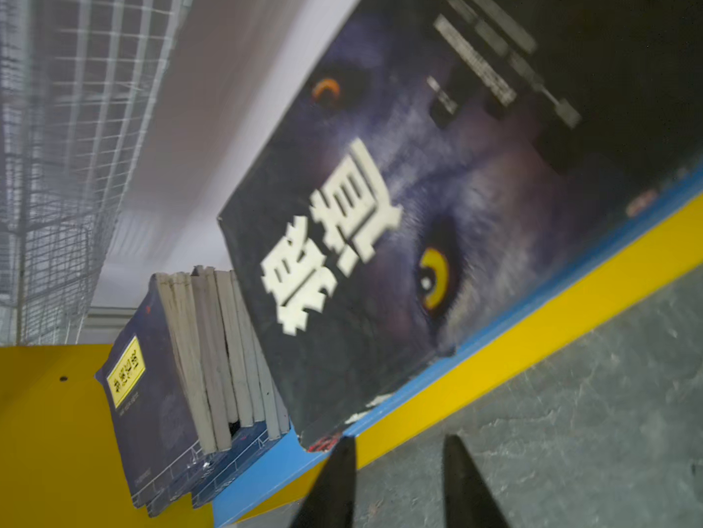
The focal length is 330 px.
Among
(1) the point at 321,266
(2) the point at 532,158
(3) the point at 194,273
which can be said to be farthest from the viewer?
(3) the point at 194,273

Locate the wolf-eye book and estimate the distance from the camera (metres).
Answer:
[432, 184], 0.126 metres

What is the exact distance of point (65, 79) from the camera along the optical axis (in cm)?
17.5

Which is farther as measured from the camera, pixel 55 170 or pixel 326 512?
pixel 55 170

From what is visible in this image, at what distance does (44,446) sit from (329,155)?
14.97 inches

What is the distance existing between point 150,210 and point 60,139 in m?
0.340

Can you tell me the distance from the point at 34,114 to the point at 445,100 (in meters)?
0.190

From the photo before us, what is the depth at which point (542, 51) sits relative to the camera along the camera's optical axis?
99mm

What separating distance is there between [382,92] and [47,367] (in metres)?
0.418

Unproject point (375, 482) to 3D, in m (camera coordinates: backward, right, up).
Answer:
(-0.385, 0.030, -0.236)

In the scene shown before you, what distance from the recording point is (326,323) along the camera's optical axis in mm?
164

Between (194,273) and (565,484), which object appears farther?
(194,273)

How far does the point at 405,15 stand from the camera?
139 mm

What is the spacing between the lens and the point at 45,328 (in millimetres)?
381

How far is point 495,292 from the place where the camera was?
10.6 centimetres

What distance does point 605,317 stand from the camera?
8.26 inches

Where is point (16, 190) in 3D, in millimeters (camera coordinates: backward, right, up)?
(-208, -179, 37)

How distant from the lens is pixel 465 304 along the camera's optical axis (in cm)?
11.4
